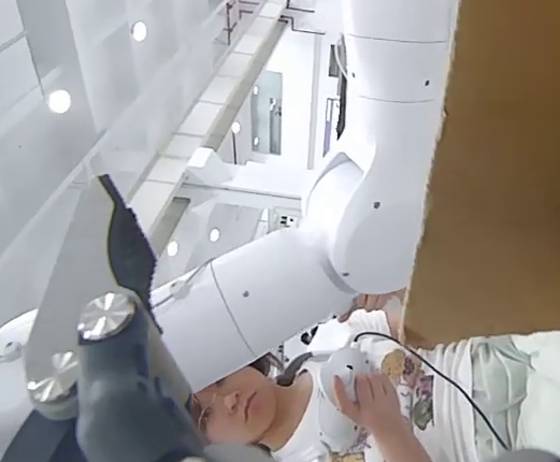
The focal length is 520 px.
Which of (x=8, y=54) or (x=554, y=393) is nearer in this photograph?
(x=554, y=393)

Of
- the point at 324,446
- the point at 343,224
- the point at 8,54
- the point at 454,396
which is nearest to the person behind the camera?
the point at 343,224

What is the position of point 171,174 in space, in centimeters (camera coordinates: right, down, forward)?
(-133.3, -70.0, 662.1)

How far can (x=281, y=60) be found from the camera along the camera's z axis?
22.381 ft

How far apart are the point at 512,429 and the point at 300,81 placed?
21.368 feet

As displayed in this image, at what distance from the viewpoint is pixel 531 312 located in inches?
5.62

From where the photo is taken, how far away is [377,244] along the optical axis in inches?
15.35

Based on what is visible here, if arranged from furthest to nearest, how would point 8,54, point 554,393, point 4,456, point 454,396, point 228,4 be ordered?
point 228,4 → point 8,54 → point 454,396 → point 554,393 → point 4,456

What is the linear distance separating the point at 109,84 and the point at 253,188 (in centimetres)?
212.4

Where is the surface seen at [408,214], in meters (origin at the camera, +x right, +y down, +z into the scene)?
(0.091, -0.011, 0.376)

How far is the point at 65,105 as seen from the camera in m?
5.500

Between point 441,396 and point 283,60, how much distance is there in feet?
21.354

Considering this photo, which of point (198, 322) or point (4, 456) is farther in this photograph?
point (198, 322)

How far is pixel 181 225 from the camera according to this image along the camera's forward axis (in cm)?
677.6

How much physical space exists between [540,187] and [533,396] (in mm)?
598

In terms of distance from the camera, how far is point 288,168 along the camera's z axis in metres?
7.118

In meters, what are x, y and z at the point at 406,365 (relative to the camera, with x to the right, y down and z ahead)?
(0.211, 0.233, 0.900)

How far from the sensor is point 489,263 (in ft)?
0.429

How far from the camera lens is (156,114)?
6.576 m

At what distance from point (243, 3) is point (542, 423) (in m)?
7.337

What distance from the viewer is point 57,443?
0.290 feet

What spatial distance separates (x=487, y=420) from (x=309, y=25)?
6.582 m
